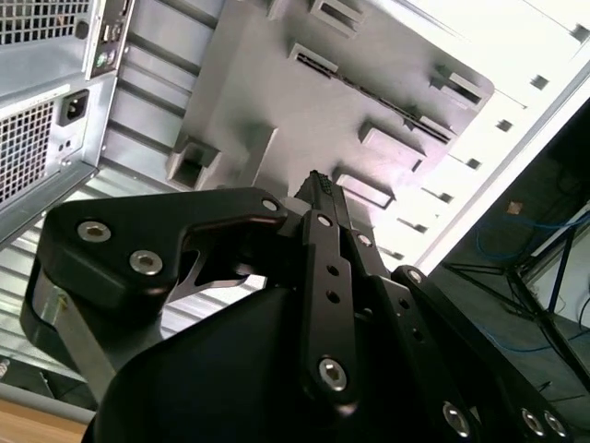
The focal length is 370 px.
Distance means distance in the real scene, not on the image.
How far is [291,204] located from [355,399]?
0.085 meters

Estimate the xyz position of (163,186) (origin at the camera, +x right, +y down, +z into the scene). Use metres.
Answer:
(-0.129, -0.031, 0.360)

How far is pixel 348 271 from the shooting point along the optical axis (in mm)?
101

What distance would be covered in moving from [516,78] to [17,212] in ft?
1.287

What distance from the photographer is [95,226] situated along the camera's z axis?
3.08 inches

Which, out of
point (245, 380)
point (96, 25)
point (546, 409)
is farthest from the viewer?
point (96, 25)

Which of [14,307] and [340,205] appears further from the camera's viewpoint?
[14,307]

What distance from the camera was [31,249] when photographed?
1.355 ft

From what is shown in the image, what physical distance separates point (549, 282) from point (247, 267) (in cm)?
141.2

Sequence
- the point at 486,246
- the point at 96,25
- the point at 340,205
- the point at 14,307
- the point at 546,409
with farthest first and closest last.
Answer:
the point at 486,246 → the point at 14,307 → the point at 96,25 → the point at 340,205 → the point at 546,409

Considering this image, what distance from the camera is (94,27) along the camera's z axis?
9.10 inches

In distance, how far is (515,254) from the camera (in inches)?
50.63

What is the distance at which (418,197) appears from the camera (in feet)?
1.146

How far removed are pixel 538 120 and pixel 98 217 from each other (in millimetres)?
347

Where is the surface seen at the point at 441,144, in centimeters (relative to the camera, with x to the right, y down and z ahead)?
(11.7, -5.9, 29.0)

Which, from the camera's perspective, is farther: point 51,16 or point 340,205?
point 51,16

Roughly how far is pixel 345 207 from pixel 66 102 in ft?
0.768

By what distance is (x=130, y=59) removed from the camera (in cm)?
29.9

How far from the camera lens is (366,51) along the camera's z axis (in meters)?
0.279

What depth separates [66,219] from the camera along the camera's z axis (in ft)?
0.250

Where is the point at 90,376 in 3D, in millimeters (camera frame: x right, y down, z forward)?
(-40, 31, 72)

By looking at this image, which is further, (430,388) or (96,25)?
(96,25)

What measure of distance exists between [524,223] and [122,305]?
141.1cm
